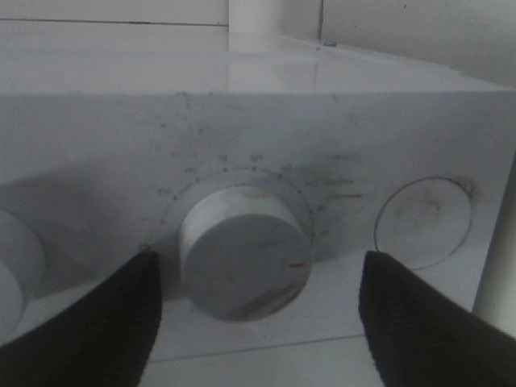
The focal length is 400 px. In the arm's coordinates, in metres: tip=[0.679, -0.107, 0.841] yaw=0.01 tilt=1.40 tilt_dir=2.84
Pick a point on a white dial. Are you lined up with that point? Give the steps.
White dial: pixel (244, 251)
Going straight down, the gripper lands at: (258, 283)
Gap right in the image ≈ 0.010 m, after correcting for the viewing angle (in raw pixels, the point is left of the landing spot)
Gap up in the image ≈ 0.012 m
Image right, in the arm's axes = (cos(yaw), sin(yaw)) = (cos(0.01), sin(0.01)) = (1.000, 0.010)
Image up, in the arm's axes = (-sin(yaw), cos(yaw)) = (-0.010, 1.000)
Move = gap right × image right + gap up × image up = 0.010 × (1.000, 0.010) + 0.012 × (-0.010, 1.000) = (0.010, 0.012) m
Target = tip + move = (0.679, -0.107) + (0.010, 0.012) = (0.689, -0.095) m
Distance to move = √(0.010² + 0.012²) = 0.016 m
Lined up (within 0.02 m)? 0.016 < 0.02, so yes
